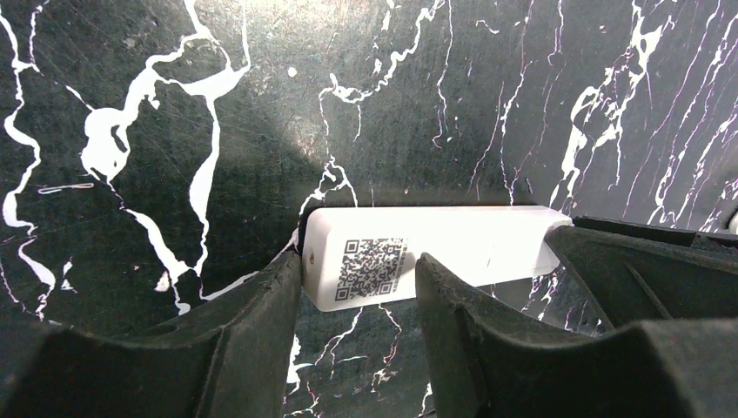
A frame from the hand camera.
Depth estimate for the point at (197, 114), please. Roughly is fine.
4 inches
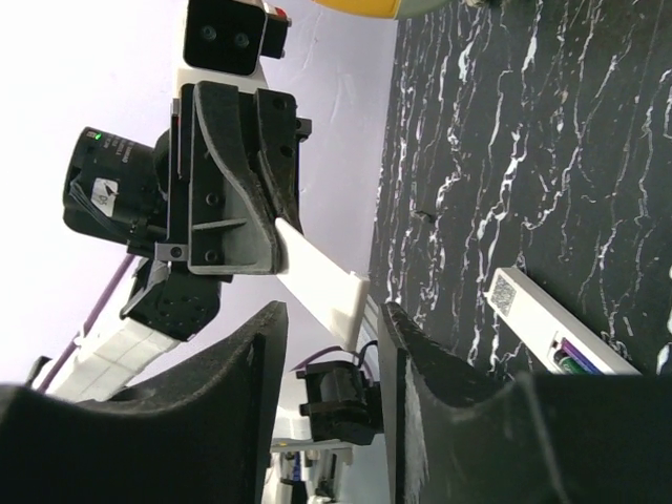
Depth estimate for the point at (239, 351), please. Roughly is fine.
4 inches
